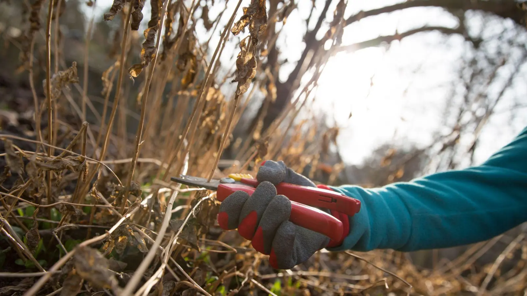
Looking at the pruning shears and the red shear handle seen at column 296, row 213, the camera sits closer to the red shear handle.
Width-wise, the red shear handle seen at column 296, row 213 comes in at 2.2 cm.
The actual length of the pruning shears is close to 23.0 cm.
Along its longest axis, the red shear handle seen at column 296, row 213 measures 14.5 cm.
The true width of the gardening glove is 9.7 cm.
